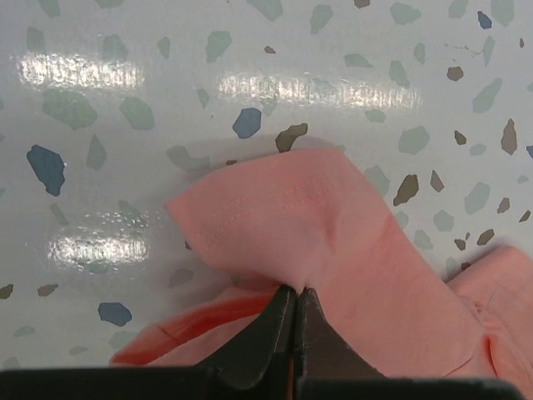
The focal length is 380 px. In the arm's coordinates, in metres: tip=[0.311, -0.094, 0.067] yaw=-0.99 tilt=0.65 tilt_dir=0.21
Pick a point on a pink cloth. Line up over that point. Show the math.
Pink cloth: at (296, 218)
Where the gripper would land: (272, 251)
Gap right in the image ≈ 0.008 m
Gap up in the image ≈ 0.022 m
Image right, in the arm's axes = (cos(yaw), sin(yaw)) = (cos(-0.99), sin(-0.99)) = (0.549, -0.836)
Image up, in the arm's axes = (-sin(yaw), cos(yaw)) = (0.836, 0.549)
Move = gap right × image right + gap up × image up = 0.008 × (0.549, -0.836) + 0.022 × (0.836, 0.549) = (0.023, 0.005) m
Target = tip + move = (0.311, -0.094) + (0.023, 0.005) = (0.334, -0.089) m
Length of the move = √(0.023² + 0.005²) = 0.024 m
Lined up before the move (within 0.02 m)? 0.024 ≥ 0.02, so no
